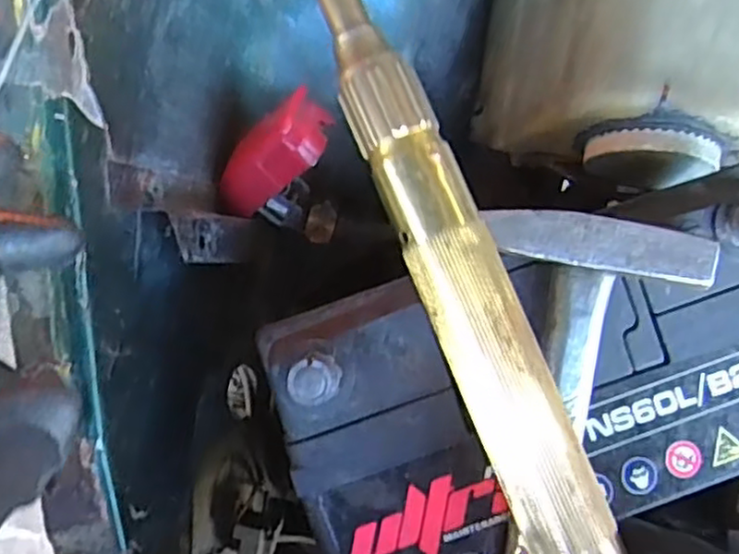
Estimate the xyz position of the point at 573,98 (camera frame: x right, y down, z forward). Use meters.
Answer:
(0.104, -0.091, 0.346)

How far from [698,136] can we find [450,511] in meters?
0.220

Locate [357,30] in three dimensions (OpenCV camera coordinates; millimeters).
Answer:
(-3, -78, 220)

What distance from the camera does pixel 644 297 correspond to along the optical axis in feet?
0.921

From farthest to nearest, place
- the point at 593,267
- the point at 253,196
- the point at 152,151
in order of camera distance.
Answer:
the point at 253,196
the point at 152,151
the point at 593,267

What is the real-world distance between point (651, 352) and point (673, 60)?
0.483 feet

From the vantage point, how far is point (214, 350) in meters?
0.387

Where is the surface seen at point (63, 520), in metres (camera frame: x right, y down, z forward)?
(-0.111, 0.089, 0.274)

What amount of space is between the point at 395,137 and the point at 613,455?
0.163 meters

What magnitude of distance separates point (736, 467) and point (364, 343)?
0.528 ft

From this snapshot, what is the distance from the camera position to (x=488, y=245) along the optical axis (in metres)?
0.212

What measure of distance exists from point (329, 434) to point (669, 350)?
0.143 m

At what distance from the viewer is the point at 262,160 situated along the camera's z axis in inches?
13.53

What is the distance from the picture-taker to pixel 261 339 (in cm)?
30.3

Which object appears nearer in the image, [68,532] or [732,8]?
[68,532]

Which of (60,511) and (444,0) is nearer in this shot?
(60,511)

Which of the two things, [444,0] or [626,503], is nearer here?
[626,503]

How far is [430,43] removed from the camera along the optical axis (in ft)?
1.342

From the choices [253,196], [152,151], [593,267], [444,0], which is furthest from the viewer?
[444,0]

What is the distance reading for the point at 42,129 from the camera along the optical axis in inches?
10.13

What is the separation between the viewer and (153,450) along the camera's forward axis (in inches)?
12.10

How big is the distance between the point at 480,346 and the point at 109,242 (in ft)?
0.498

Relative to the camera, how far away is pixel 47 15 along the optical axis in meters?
0.255
